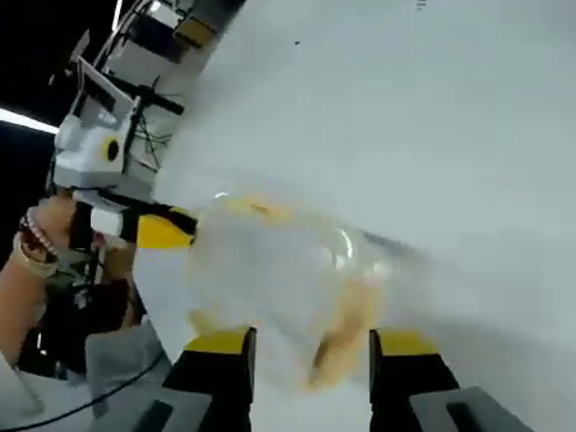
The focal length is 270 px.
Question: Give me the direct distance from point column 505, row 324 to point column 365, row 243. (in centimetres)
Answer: 12.2

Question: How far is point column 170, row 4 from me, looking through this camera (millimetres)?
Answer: 4013

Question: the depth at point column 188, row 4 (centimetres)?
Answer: 404.0

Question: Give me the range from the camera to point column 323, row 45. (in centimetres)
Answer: 31.8

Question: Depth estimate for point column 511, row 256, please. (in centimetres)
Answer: 12.3

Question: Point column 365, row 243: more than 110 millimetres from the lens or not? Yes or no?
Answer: yes

